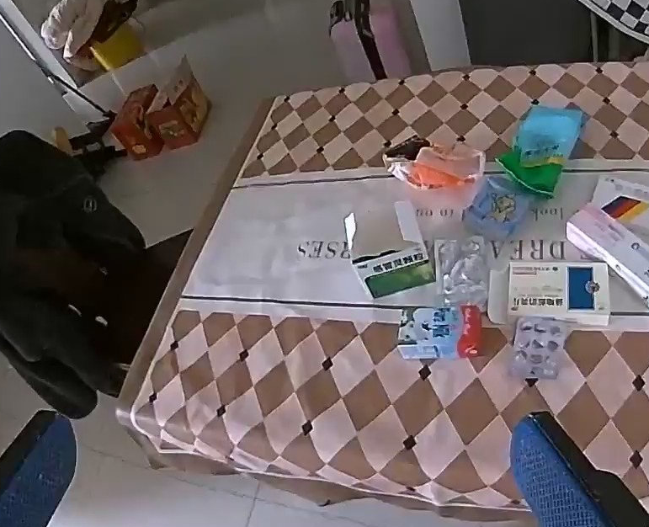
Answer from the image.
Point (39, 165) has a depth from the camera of 107.9 centimetres.
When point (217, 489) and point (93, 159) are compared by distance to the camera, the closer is point (217, 489).
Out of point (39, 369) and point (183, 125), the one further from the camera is point (183, 125).
